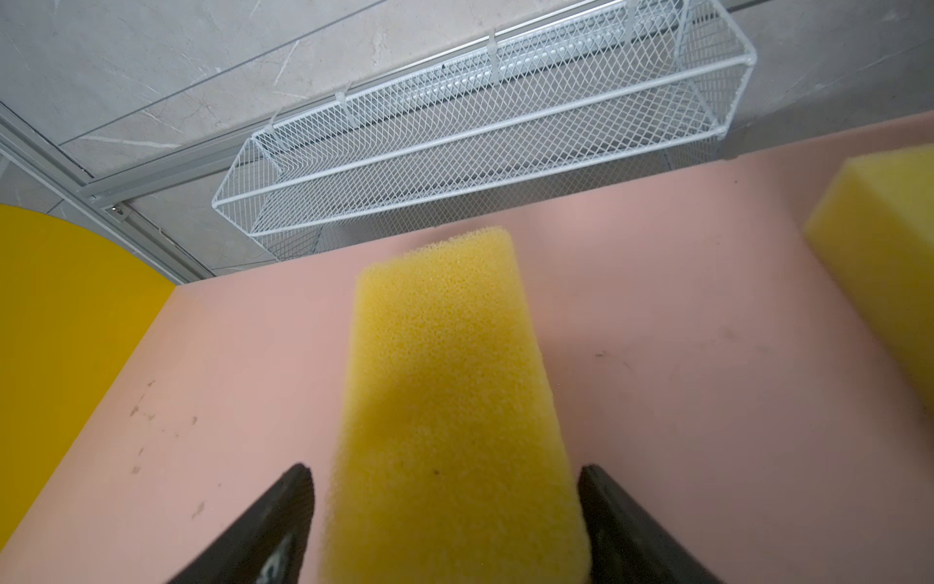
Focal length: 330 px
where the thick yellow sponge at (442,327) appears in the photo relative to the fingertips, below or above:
above
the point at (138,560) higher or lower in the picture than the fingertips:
lower
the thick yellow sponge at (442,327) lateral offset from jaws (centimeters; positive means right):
-0.3
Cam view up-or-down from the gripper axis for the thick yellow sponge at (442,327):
up
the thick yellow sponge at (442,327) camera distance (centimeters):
11.0
